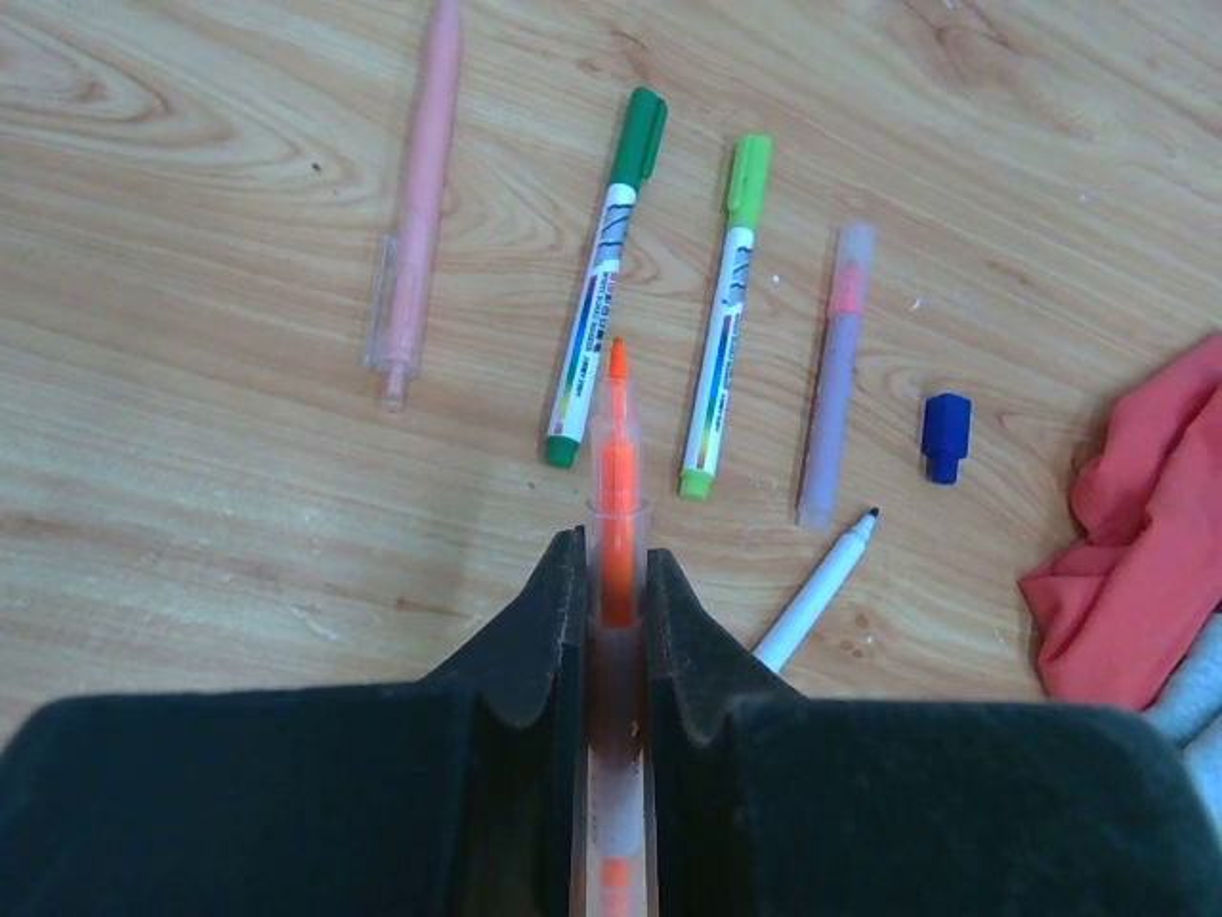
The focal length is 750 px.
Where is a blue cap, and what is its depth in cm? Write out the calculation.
Location: (948, 411)
Edges: (941, 484), (949, 394)
Apparent span = sqrt((949 - 941)^2 + (484 - 394)^2) = 90 px
Actual span: about 3.4 cm
Depth = focal length * actual span / apparent span = 750 * 3.4 / 90 = 28.3 cm
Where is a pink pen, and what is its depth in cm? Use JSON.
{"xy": [405, 272], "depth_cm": 22.0}
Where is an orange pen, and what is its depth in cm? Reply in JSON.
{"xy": [617, 507], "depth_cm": 11.3}
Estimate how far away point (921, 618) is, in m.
0.267
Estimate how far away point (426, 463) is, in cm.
22.0
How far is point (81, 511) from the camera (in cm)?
18.9
